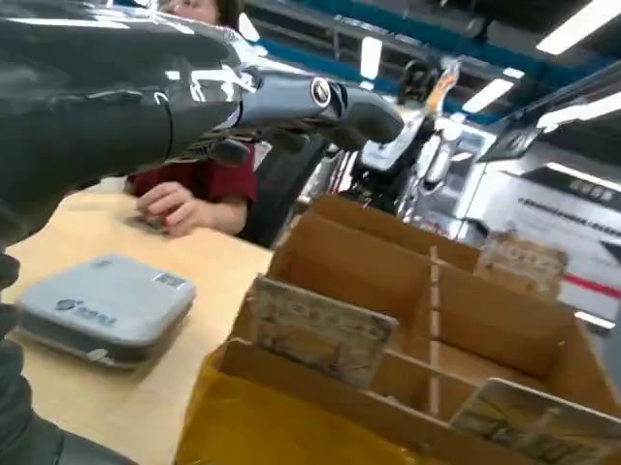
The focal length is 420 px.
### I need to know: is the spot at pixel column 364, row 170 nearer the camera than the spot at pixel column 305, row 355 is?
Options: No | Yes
No

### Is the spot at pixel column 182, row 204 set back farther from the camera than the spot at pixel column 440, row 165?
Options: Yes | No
No

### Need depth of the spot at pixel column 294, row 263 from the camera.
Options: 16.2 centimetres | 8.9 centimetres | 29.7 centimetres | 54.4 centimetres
29.7 centimetres

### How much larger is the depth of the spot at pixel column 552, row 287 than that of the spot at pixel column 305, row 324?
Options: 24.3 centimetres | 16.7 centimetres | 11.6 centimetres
11.6 centimetres

